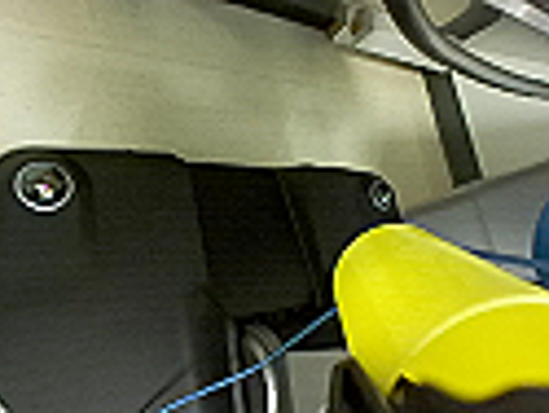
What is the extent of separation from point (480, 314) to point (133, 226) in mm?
404

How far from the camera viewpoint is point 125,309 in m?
0.438

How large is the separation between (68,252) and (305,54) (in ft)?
2.993

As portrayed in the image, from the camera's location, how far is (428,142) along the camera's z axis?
1.346 m

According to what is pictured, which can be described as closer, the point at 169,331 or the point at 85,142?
the point at 169,331

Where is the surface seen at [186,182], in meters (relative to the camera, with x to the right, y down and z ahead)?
(-0.113, -0.031, 0.521)

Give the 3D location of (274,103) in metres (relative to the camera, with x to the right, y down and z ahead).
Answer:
(0.001, -0.269, 1.037)

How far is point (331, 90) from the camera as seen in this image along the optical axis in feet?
3.809

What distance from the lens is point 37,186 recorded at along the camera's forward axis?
1.445ft

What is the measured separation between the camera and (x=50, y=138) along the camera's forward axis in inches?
29.66

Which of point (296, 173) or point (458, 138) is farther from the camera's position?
point (458, 138)

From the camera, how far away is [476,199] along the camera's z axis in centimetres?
83.1

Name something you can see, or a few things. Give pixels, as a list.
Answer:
- yellow plastic bowl (467, 322)

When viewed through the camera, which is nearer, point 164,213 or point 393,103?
point 164,213

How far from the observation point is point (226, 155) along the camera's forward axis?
92.2 cm

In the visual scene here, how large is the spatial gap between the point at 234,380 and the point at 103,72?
0.704 metres

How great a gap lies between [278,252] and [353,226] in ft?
0.490

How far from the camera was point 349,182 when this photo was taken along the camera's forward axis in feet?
2.340
